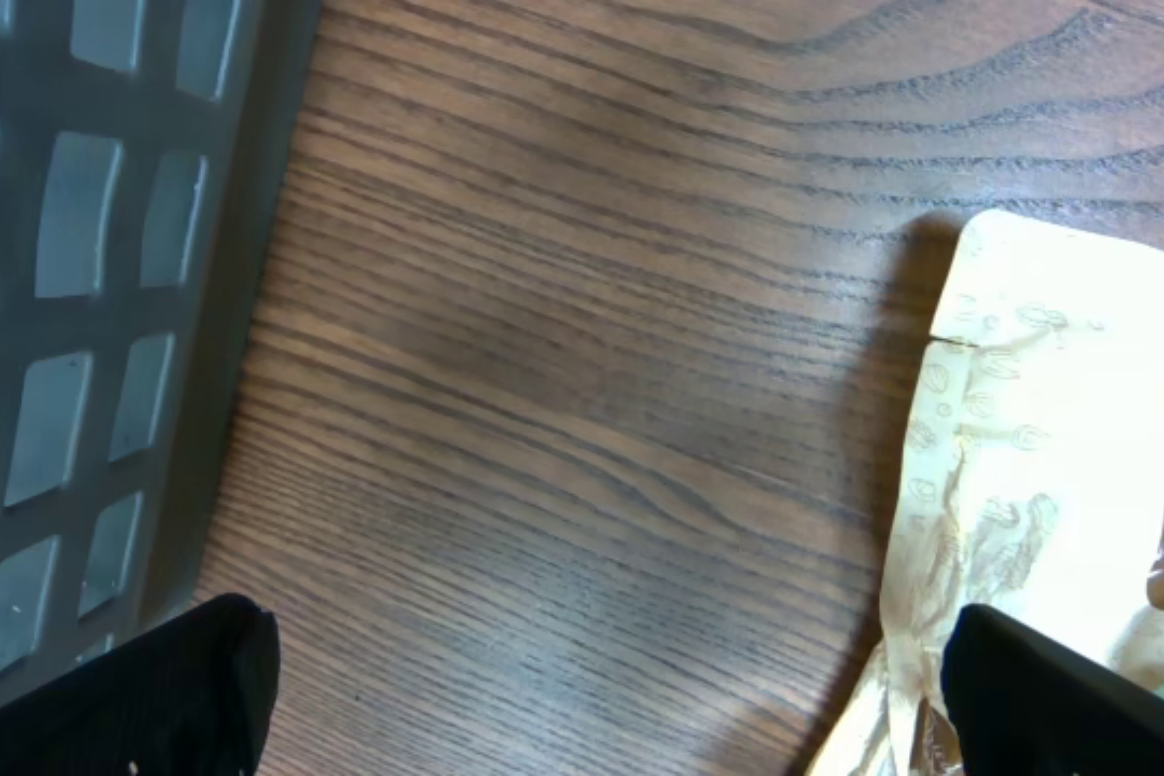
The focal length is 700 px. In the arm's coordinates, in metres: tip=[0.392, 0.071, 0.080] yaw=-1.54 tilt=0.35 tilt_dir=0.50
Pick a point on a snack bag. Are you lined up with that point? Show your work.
Snack bag: at (1093, 509)
Going straight down, the gripper lands at: (651, 475)
Gap right in the picture: about 0.082 m
Gap up in the picture: about 0.009 m, ignoring height (the point only appears below the landing spot because of the viewpoint)
Picture right, in the arm's axes = (cos(yaw), sin(yaw)) = (cos(-1.54), sin(-1.54)) = (0.031, -1.000)
Picture up, in the arm's axes = (-sin(yaw), cos(yaw)) = (1.000, 0.031)
Move = gap right * picture right + gap up * picture up = 0.082 * (0.031, -1.000) + 0.009 * (1.000, 0.031) = (0.012, -0.082) m
Target = tip + move = (0.392, 0.071) + (0.012, -0.082) = (0.404, -0.011) m
Distance to move = sqrt(0.012^2 + (-0.082)^2) = 0.083 m
Lined up (within 0.02 m)? 0.083 >= 0.02, so no
